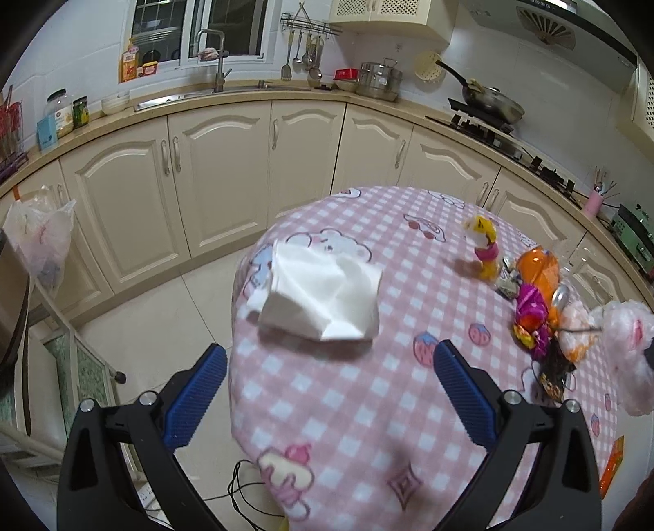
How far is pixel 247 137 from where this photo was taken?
33.96 inches

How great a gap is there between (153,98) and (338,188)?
1.172 m

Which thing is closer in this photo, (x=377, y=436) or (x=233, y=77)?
(x=377, y=436)

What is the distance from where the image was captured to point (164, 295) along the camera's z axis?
0.988 metres

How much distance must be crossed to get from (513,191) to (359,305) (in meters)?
0.887

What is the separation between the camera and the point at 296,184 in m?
1.205

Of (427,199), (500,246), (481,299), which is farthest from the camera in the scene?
(427,199)

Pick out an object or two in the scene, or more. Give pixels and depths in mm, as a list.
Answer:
- crushed white paper cup [323, 298]: 175 mm

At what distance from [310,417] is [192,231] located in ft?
3.450

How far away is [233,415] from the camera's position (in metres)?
0.141

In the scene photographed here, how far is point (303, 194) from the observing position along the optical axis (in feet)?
4.248

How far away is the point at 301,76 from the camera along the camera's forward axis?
1286 mm

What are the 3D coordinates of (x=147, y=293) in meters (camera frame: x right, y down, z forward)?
(-0.864, 0.096, 0.968)

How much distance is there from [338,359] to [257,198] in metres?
1.075

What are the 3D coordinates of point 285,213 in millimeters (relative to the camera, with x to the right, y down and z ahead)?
(-229, -321, 1292)

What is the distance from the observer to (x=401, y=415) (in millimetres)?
147

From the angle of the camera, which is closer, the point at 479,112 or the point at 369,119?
the point at 479,112

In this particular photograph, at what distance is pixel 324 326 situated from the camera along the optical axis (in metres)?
0.164
